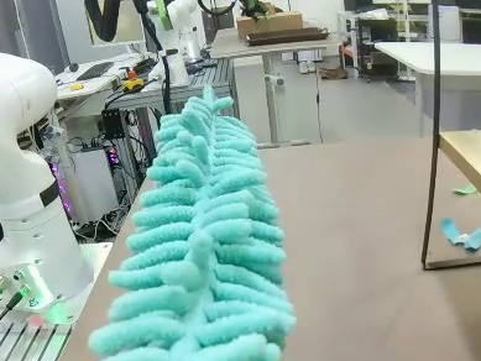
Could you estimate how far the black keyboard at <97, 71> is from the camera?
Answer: 254.2 cm.
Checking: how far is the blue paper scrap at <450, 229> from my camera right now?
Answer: 49.9 cm.
